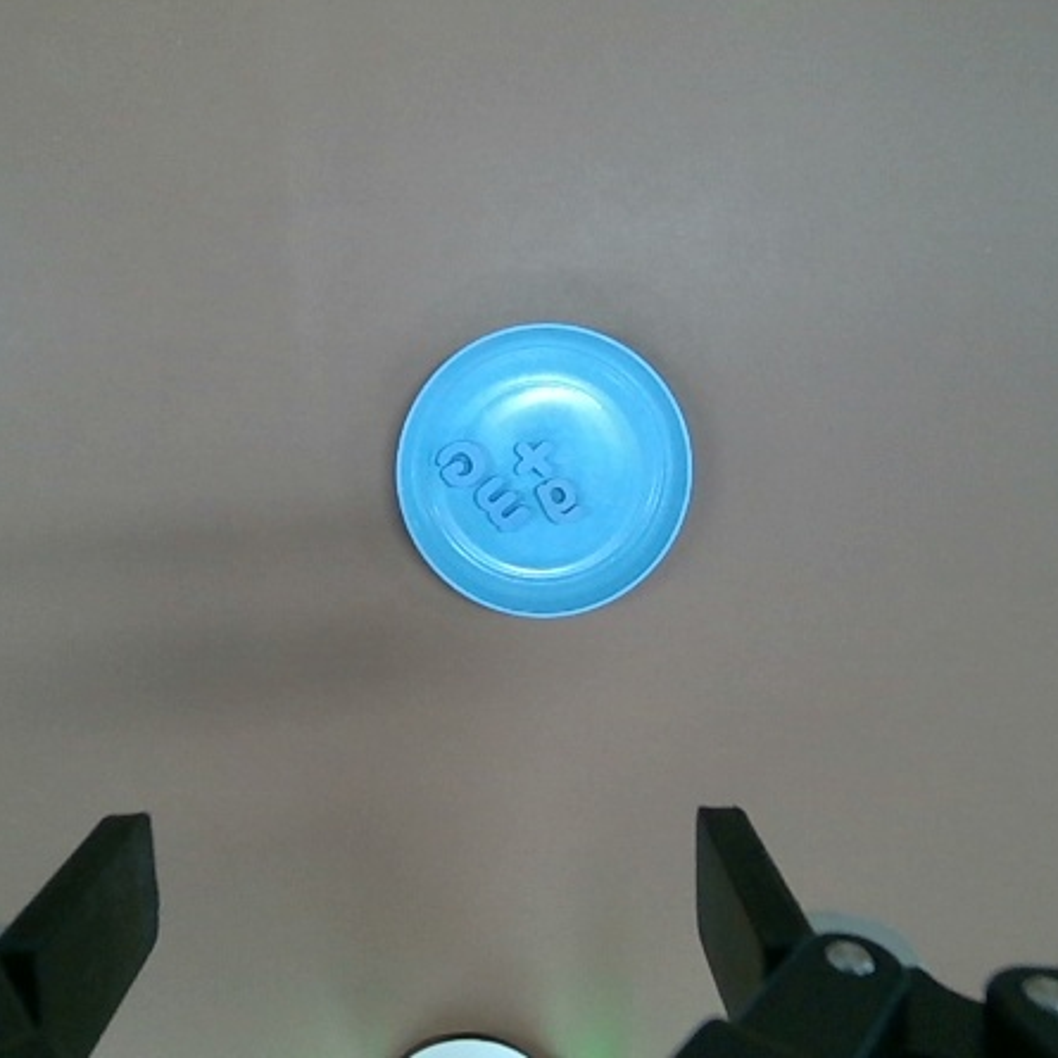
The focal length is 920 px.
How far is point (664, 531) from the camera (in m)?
0.621
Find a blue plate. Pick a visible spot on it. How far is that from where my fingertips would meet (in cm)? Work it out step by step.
Where the fingertips would meet: at (425, 826), depth ≈ 16.4 cm
Blue plate: at (545, 445), depth ≈ 62.9 cm
Ahead = object depth - fingertip depth = 62.9 - 16.4 = 46.5 cm
Right of the fingertips ≈ 5.2 cm
Down from the fingertips ≈ -9.1 cm
Straight-line distance = √(ahead² + right² + down²) = √(46.5² + 5.2² + (-9.1)²) = 47.7 cm
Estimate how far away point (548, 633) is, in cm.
65.3
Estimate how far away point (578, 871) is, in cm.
67.8
